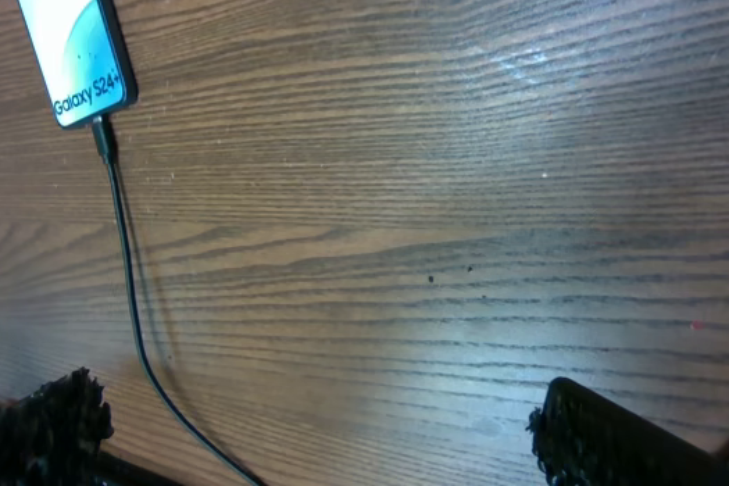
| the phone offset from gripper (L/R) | 0.150 m left |
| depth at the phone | 0.258 m |
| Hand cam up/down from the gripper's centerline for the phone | up |
